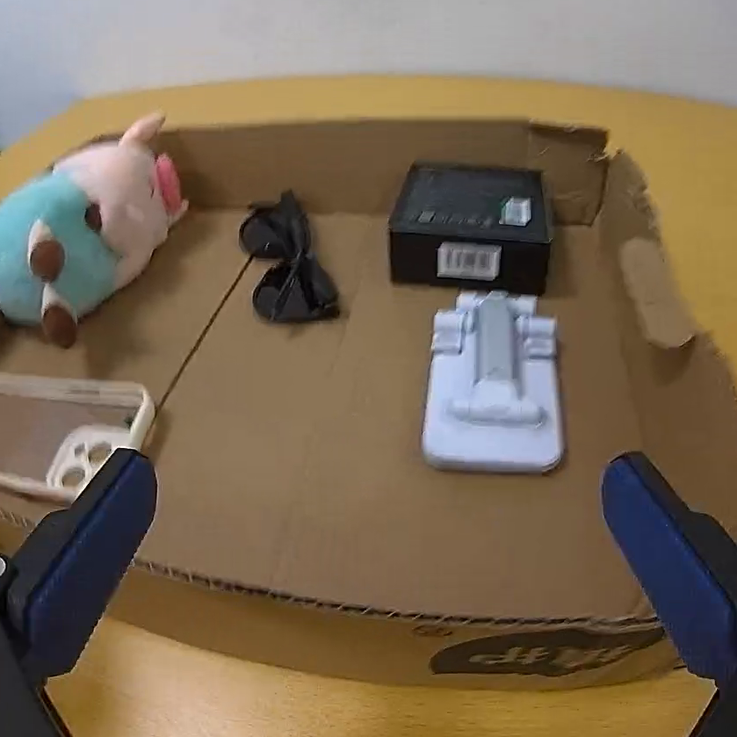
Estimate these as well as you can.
Which half of the photo should I crop off to keep the white stand seen at [492, 391], right or left?
left
Pushed sideways the short way to the frame's border, which border does the plush pig hit, left or right?
left
If the camera wanted to lean toward the plush pig, which way would it lean, left or right?
left
